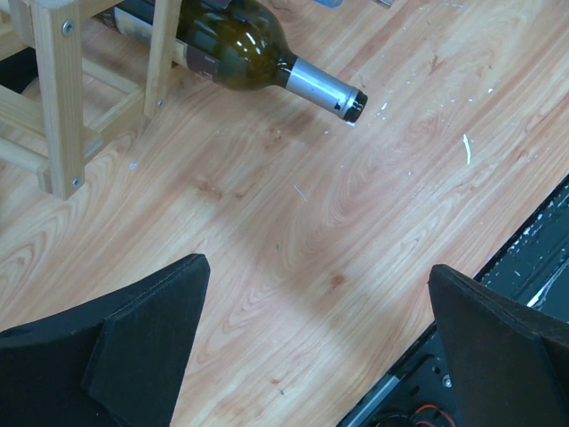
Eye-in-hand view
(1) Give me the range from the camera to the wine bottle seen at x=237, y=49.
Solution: 30.5 cm
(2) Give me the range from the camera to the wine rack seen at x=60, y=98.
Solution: 19.8 cm
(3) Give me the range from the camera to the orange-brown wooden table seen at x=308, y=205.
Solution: 41.7 cm
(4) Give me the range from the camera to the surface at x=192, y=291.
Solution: 13.5 cm
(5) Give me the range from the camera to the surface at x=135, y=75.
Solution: 40.8 cm
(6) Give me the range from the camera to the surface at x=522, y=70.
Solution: 41.6 cm
